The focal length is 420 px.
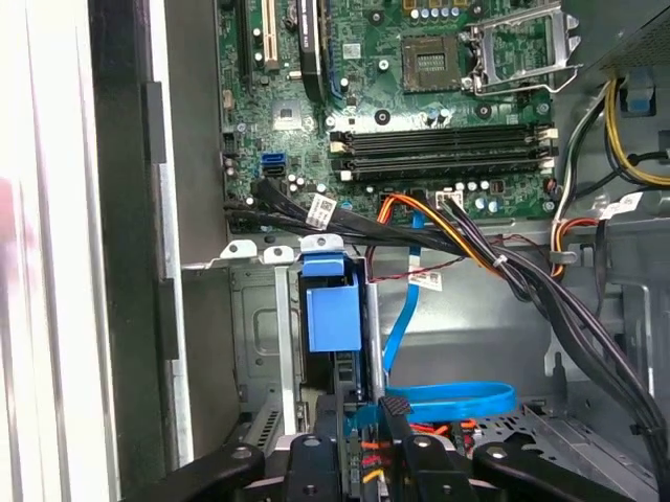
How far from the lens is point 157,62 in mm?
161

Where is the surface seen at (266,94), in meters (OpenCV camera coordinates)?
(-0.049, -0.120, 0.309)

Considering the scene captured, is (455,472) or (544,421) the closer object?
(455,472)

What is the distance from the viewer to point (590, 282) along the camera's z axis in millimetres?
248

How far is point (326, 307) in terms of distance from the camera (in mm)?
169

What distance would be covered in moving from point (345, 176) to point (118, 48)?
162 mm

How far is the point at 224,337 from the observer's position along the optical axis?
29.4 cm

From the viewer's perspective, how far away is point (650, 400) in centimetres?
19.3

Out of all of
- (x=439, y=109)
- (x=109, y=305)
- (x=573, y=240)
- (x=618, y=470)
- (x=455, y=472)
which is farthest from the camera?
(x=439, y=109)

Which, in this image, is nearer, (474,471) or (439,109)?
(474,471)

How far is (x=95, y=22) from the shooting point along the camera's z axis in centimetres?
15.4

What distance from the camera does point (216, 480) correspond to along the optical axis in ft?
0.317

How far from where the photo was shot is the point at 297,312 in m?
0.176

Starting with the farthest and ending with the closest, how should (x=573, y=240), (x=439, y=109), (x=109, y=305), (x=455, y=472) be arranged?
1. (x=439, y=109)
2. (x=573, y=240)
3. (x=109, y=305)
4. (x=455, y=472)

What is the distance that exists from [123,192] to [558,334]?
0.215 meters

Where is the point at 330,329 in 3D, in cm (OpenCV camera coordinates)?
(-0.1, 3.0, 16.9)

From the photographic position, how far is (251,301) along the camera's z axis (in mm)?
324

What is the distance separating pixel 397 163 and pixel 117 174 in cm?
19.4

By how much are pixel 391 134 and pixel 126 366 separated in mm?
230

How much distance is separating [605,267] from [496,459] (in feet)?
0.603

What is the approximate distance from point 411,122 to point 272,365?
0.213 metres

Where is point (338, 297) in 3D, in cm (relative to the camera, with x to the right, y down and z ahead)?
(0.2, 1.7, 16.9)

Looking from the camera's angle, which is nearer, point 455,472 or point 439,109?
point 455,472
